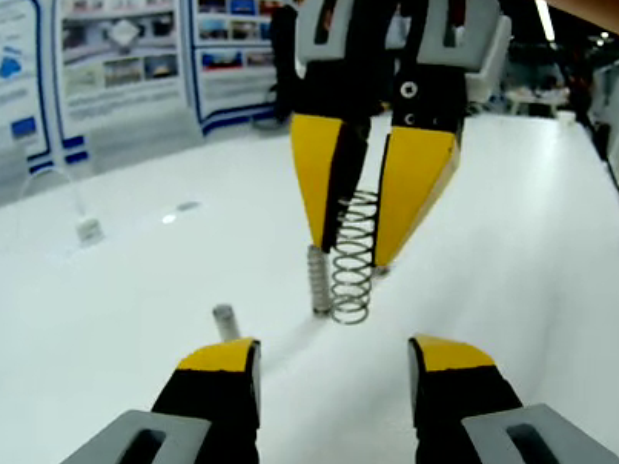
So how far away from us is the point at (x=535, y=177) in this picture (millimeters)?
It's about 481mm away.
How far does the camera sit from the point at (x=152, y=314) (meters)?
Looks like 0.254m.
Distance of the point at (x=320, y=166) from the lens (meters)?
I'd say 0.109m.
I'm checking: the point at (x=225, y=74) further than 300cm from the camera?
No
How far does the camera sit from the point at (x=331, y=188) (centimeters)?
I'd estimate 11.0cm.
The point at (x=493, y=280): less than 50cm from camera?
Yes
